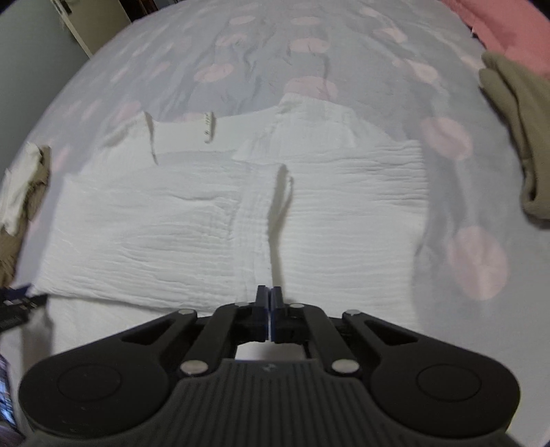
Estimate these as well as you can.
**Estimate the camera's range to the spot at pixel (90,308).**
21.2 centimetres from the camera.

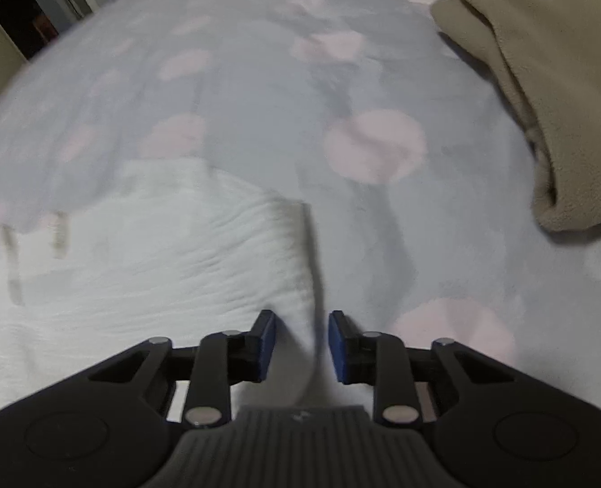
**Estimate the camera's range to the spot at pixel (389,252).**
17.7 centimetres from the camera.

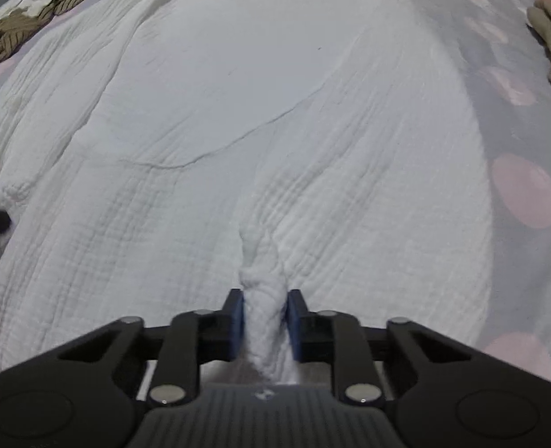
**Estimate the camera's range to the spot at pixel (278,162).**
20.4 centimetres from the camera.

